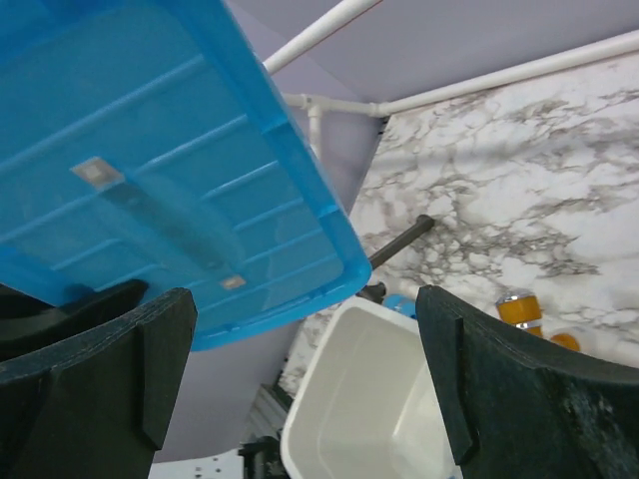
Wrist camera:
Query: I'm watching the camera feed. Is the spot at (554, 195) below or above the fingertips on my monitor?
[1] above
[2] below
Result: 1
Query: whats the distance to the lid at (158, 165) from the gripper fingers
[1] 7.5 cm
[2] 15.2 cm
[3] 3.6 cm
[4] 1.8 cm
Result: 2
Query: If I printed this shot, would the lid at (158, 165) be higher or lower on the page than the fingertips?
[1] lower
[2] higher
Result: 2
